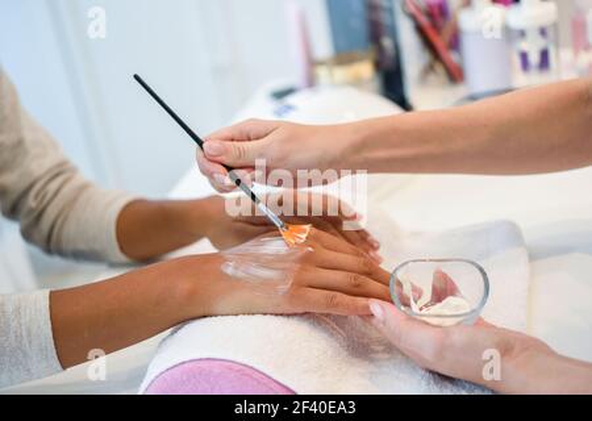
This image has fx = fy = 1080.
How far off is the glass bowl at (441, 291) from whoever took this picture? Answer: Measured from the camera, the glass bowl at (441, 291) is 742 mm away.
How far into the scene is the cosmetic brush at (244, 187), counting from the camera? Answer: The distance between the lens and the cosmetic brush at (244, 187) is 798 mm.
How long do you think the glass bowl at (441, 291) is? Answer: The estimated length of the glass bowl at (441, 291) is 67 mm.
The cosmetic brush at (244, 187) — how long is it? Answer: In real life, the cosmetic brush at (244, 187) is about 173 mm long.
